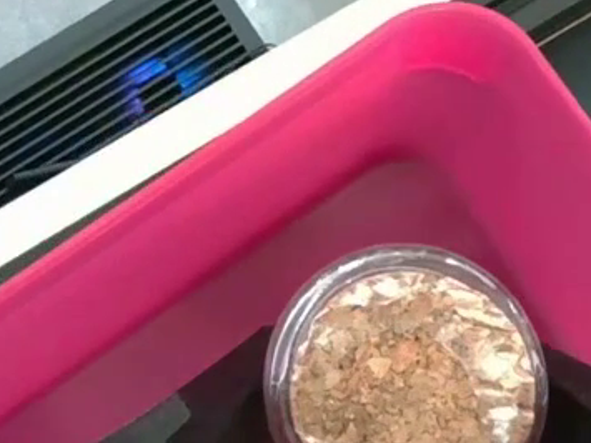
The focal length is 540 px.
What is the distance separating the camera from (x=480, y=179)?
13.8cm

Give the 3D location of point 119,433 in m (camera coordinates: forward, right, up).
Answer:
(0.065, -0.021, -0.025)

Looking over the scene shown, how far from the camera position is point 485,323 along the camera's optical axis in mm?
74

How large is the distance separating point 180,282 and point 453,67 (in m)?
0.087

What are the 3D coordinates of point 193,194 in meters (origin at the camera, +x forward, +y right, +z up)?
(0.109, -0.020, 0.005)

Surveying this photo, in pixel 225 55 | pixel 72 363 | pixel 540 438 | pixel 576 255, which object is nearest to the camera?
pixel 540 438

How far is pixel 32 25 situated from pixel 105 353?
116.4 centimetres

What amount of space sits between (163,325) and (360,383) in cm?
9.9

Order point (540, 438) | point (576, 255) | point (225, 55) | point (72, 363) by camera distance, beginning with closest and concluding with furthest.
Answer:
point (540, 438) → point (576, 255) → point (72, 363) → point (225, 55)

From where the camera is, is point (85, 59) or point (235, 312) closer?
point (235, 312)

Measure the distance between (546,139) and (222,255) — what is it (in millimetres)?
86

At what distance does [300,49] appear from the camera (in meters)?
0.168

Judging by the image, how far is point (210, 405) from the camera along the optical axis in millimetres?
71

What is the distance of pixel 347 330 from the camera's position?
2.98 inches

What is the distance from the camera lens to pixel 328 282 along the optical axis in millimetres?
80

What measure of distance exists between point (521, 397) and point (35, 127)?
502 mm

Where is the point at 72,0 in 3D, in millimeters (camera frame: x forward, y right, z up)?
(1142, -442, 439)

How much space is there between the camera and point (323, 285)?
8.0 cm

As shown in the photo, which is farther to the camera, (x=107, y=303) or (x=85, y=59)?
(x=85, y=59)

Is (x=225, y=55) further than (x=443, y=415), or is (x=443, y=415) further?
(x=225, y=55)

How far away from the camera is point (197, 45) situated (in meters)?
0.494

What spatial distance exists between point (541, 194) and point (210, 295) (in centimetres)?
9.5

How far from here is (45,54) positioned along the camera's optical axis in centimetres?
50.6
